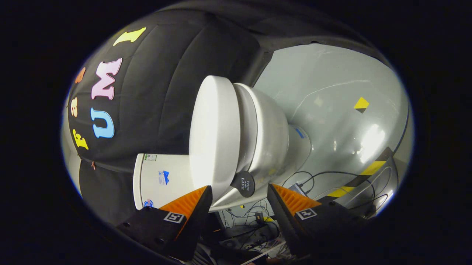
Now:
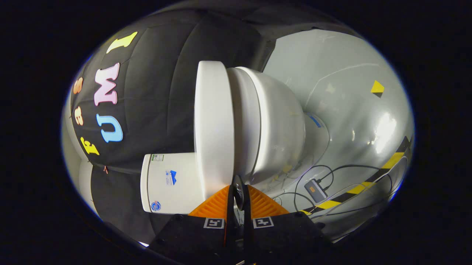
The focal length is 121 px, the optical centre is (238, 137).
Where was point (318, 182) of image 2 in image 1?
[300, 186]
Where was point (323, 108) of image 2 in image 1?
[309, 119]
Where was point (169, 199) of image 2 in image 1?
[161, 198]
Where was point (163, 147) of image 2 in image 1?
[153, 148]
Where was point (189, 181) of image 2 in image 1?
[181, 181]
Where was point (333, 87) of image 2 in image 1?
[320, 101]
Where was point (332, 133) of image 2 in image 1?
[315, 143]
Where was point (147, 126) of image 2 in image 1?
[139, 125]
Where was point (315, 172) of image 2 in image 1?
[297, 178]
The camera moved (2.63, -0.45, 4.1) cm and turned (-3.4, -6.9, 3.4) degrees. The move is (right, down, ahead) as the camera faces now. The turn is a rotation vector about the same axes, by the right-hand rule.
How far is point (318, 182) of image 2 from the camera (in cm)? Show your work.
In image 1: (300, 186)
Lens distortion: too large to triangulate
Estimated depth ~ 34.1 cm
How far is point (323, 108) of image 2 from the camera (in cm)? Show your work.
In image 1: (309, 119)
Lens distortion: too large to triangulate
Estimated depth ~ 34.4 cm
